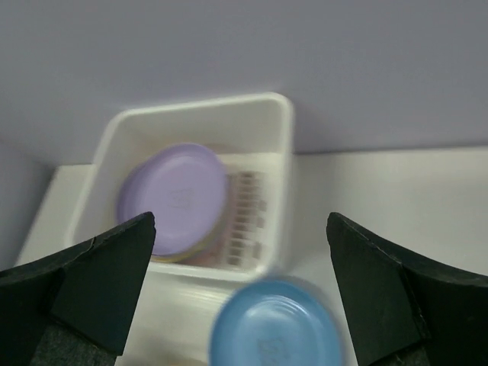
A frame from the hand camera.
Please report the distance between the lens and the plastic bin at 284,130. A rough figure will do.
42 cm.
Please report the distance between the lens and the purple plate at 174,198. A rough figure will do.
51 cm.
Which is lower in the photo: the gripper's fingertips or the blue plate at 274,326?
The blue plate at 274,326.
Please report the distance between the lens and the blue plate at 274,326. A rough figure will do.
46 cm.
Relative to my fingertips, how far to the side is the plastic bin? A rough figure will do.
Right: 5 cm.
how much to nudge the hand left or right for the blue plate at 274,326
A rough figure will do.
Right: 4 cm.
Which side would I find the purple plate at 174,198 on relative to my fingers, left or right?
Left.
